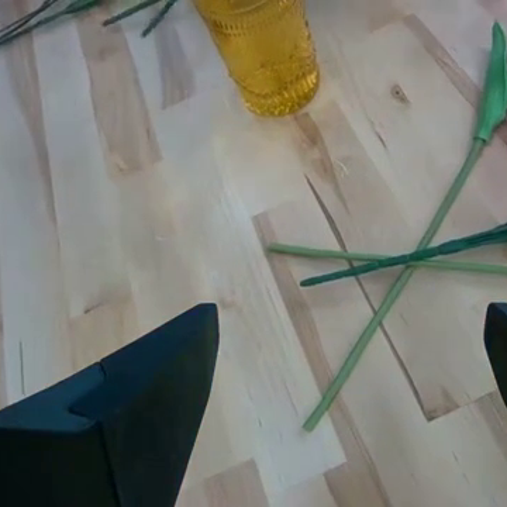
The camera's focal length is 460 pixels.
Input: Which way would a fan aimed from the leaf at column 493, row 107 at the yellow vase push the air, right or left as seen by the camera?
Output: Left
Input: If the image were flipped top-to-bottom, would the leaf lie to the right or left of the yellow vase?
Output: Right
